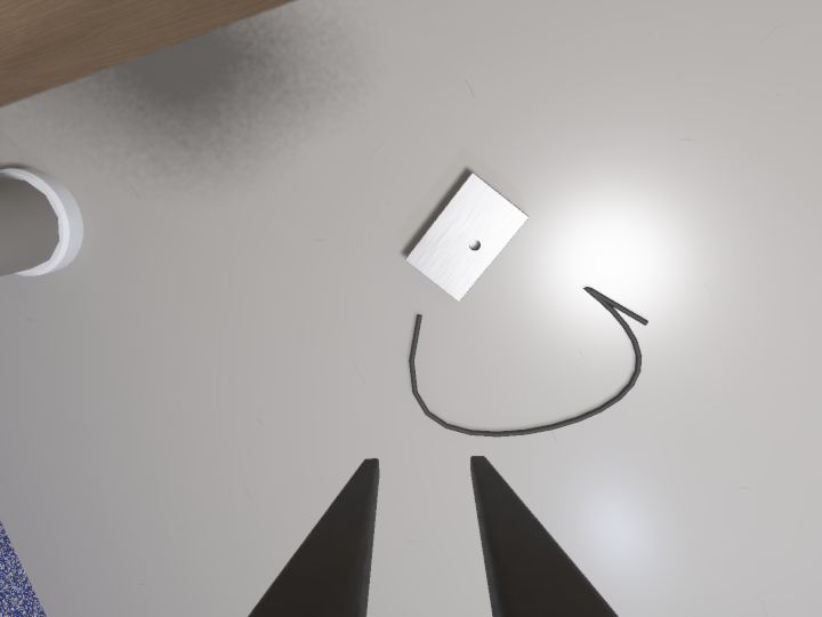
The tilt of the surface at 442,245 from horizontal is 0 deg.
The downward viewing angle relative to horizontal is 74 deg.
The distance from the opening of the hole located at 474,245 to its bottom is 0.010 m.
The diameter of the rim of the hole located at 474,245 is 0.009 m.
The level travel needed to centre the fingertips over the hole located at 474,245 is 0.005 m.
